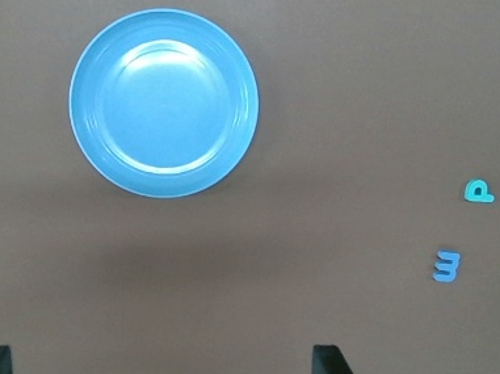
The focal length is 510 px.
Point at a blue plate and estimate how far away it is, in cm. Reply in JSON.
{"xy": [163, 93], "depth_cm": 54.8}
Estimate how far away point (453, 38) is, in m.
0.552
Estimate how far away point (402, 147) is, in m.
0.572
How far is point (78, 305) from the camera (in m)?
0.592
